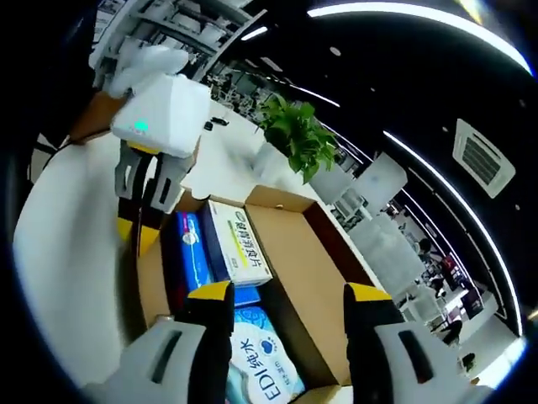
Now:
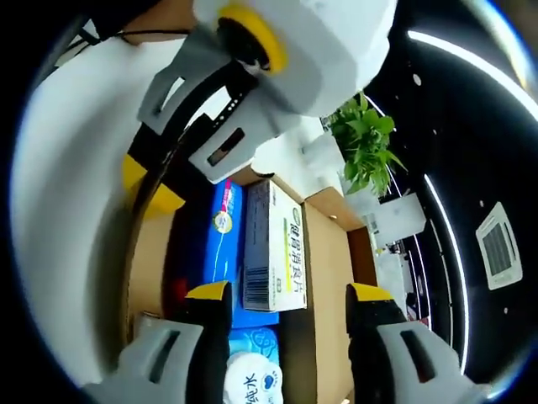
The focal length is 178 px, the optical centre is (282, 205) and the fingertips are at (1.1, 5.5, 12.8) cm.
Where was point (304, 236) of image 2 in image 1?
[252, 227]
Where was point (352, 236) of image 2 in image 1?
[309, 215]
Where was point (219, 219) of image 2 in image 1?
[186, 237]
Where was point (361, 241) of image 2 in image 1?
[318, 215]
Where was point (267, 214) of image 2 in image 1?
[212, 222]
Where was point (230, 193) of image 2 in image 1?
[188, 219]
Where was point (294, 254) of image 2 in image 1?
[245, 241]
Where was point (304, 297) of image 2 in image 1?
[266, 269]
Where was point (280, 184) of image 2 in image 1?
[218, 200]
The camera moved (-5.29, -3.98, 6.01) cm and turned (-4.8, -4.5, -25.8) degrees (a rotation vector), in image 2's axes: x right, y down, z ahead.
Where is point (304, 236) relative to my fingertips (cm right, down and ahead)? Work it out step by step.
Match in image 1: (252, 227)
Lens distortion: small
Corrected for the turn = (252, 227) rotated by (4.8, 4.5, 25.8) degrees = (263, 200)
Shift in x = 263 - 304 = -41 px
Pixels from centre = 263 - 282 = -19 px
Depth = (focal length · move right - pixels from centre · move ahead) / shift = (178 · (-5.29) - (-19) · 6.01) / (-41) = (-941.62 - (-114.19)) / (-41) = -827.43 / (-41) = 20.2 cm
Right of the camera = (x - centre x) · depth / focal length = (304 - 282) · 20.2 / 178 = 2.5 cm
Down from the camera = (y - centre y) · depth / focal length = (236 - 205) · 20.2 / 178 = 3.5 cm
From the fingertips = (right, down, depth) - fingertips = (2.5, 3.5, 20.2) - (1.1, 5.5, 12.8) = (1.4, -2.0, 7.4) cm
If I closed now, would that point be between the fingertips? no
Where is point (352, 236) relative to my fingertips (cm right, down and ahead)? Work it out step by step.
Match in image 1: (309, 215)
Lens distortion: too large to triangulate
Estimated depth ≈ 30.7 cm
Right of the camera ≈ 12.9 cm
Down from the camera ≈ 5.8 cm
From the fingertips = (right, down, depth) - fingertips = (12.9, 5.8, 30.7) - (1.1, 5.5, 12.8) = (11.8, 0.3, 17.9) cm
If I closed now, would that point be between the fingertips? no
